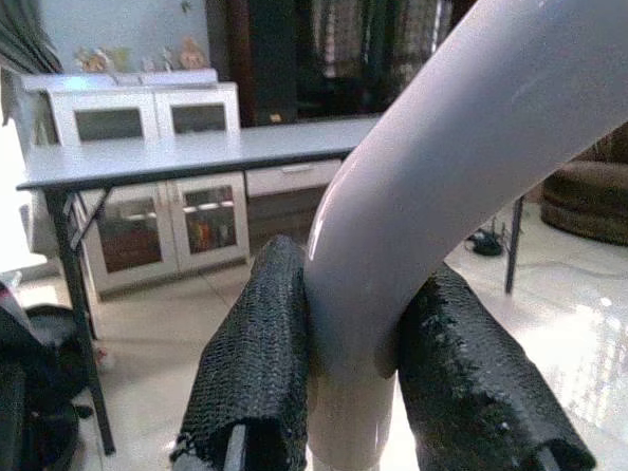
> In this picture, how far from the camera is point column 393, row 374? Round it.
Its depth is about 9 centimetres.
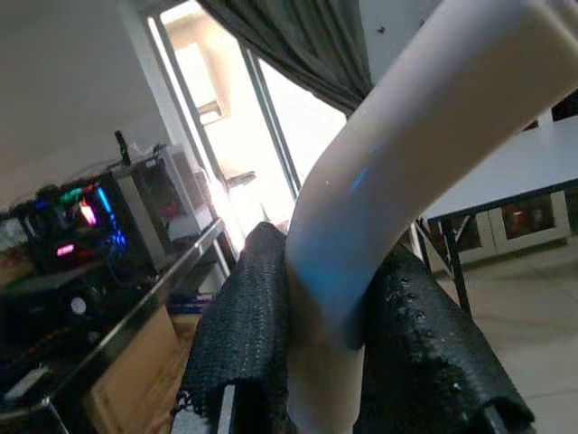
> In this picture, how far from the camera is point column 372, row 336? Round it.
Its depth is about 7 centimetres.
